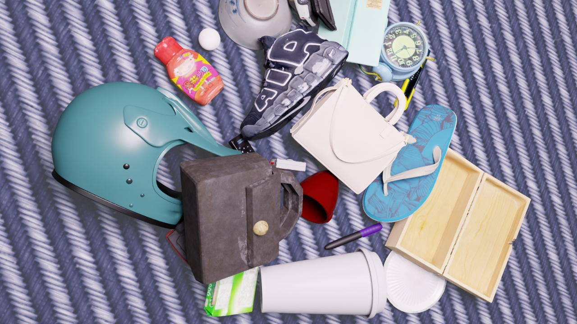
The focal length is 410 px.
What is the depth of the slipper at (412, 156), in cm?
84.4
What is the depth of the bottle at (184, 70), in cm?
76.1
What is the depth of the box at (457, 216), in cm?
87.8
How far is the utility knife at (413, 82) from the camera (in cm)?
90.1
